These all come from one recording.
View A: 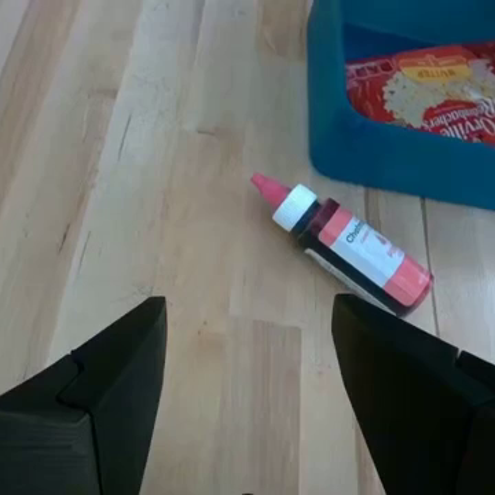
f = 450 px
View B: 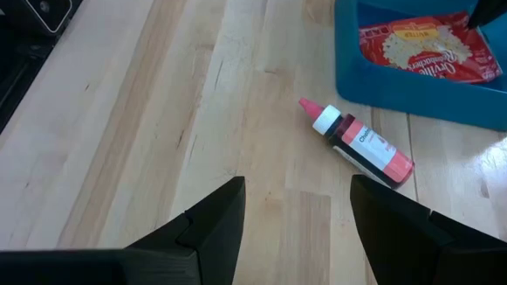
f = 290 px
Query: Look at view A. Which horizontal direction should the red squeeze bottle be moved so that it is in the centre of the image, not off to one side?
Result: Left.
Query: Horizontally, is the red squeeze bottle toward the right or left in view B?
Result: Right.
